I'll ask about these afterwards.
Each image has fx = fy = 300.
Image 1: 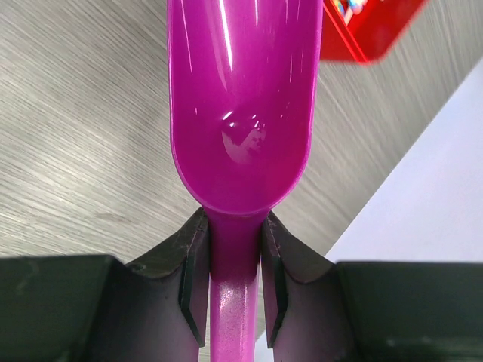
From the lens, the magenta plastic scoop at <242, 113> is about 12.5 centimetres away.
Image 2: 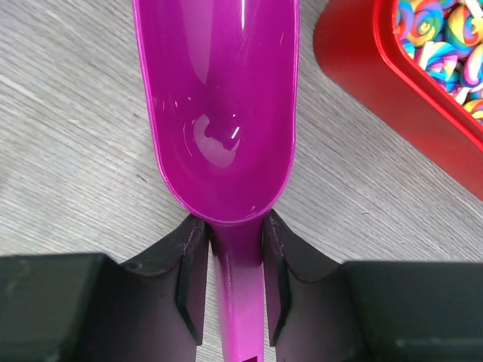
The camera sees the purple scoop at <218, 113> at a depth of 13.2 centimetres.
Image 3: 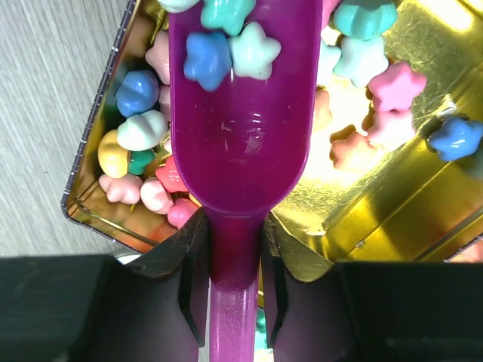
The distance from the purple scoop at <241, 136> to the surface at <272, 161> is 1.7 centimetres.
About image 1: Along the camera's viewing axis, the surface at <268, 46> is 11.7 centimetres out.
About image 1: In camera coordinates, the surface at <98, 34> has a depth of 20.0 centimetres.
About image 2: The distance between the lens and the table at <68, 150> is 14.4 centimetres.
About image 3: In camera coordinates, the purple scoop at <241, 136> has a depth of 12.3 centimetres.
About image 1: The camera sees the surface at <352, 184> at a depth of 39.4 centimetres.
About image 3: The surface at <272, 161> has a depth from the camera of 12.2 centimetres.
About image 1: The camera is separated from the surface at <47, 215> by 22.7 centimetres.
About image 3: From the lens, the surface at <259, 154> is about 12.3 centimetres away.
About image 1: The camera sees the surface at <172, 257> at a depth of 8.4 centimetres.
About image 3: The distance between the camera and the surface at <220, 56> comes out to 11.3 centimetres.
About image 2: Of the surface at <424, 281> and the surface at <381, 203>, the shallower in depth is the surface at <424, 281>.
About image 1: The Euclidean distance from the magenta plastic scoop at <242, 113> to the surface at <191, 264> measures 7.0 centimetres.
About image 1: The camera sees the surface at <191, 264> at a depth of 7.9 centimetres.
